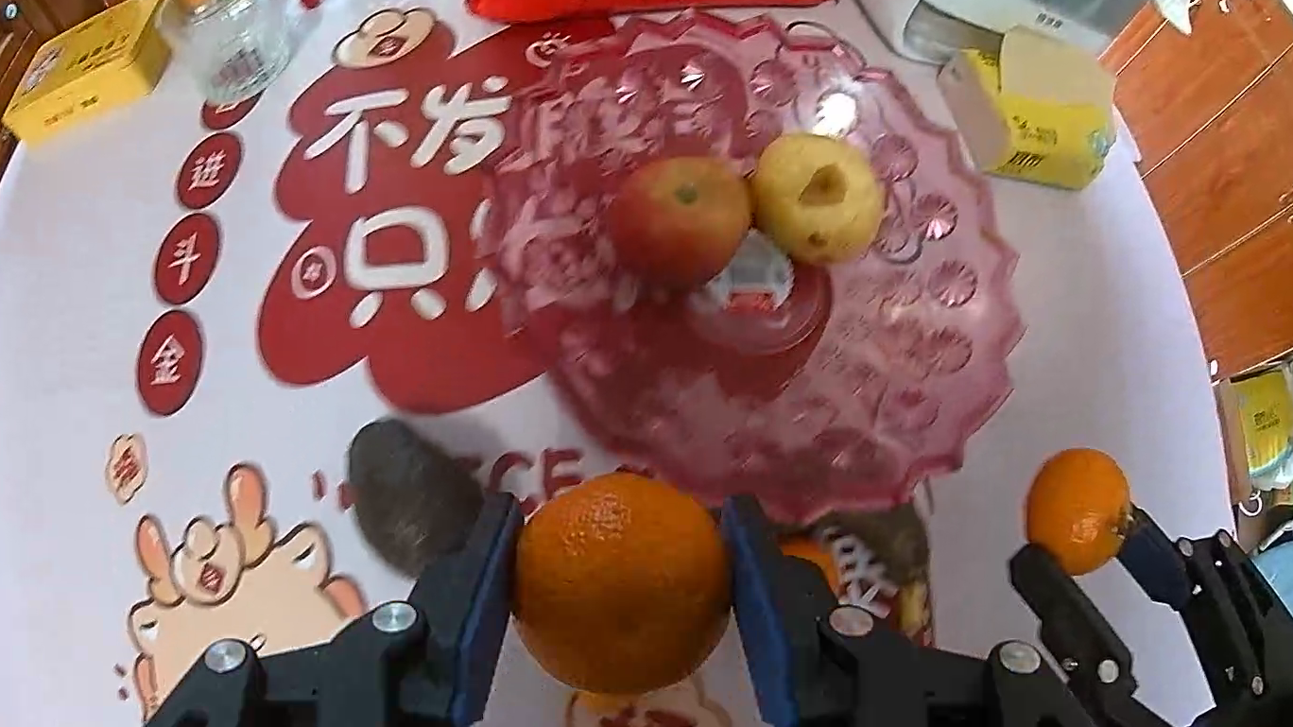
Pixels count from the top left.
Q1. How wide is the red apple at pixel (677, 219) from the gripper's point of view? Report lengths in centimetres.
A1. 6.1 cm

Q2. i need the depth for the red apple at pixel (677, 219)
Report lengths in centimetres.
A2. 25.6 cm

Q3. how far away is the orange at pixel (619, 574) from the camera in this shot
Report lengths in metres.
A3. 0.094 m

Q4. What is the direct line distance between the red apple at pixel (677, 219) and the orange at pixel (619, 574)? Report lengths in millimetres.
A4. 193 mm

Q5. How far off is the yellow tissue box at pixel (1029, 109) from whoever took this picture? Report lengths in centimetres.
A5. 32.4 cm

